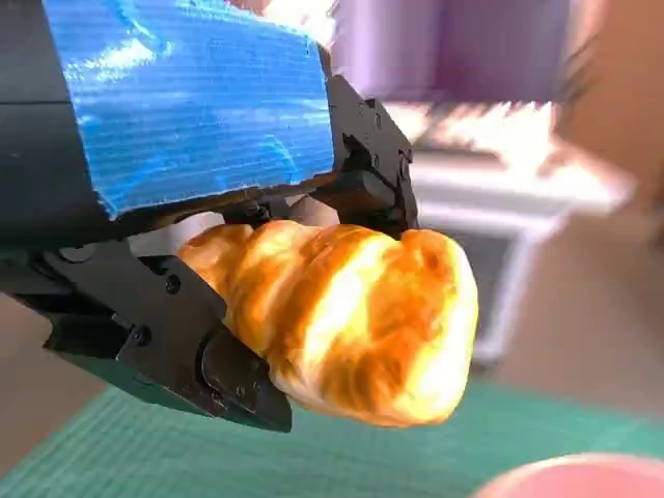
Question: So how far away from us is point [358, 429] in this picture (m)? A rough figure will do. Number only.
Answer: 0.30

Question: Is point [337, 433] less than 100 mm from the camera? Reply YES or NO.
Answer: NO

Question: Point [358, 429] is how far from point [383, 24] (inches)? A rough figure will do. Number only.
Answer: 37

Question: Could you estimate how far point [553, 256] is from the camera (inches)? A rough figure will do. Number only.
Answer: 100

